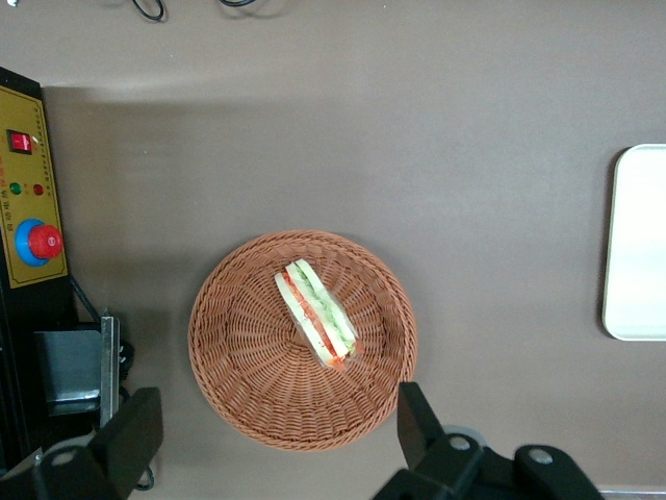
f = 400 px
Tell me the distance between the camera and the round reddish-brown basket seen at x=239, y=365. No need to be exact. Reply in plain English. Seen from the camera, the round reddish-brown basket seen at x=239, y=365 lies at a depth of 563 mm.
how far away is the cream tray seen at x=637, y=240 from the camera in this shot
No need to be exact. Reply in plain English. The camera is separated from the cream tray seen at x=637, y=240 by 544 mm.
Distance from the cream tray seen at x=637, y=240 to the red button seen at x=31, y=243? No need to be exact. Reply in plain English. The red button seen at x=31, y=243 and the cream tray seen at x=637, y=240 are 773 mm apart.
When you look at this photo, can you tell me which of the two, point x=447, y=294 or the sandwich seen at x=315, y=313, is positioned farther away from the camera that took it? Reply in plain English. Comparing the sandwich seen at x=315, y=313 and point x=447, y=294, the more distant object is point x=447, y=294.
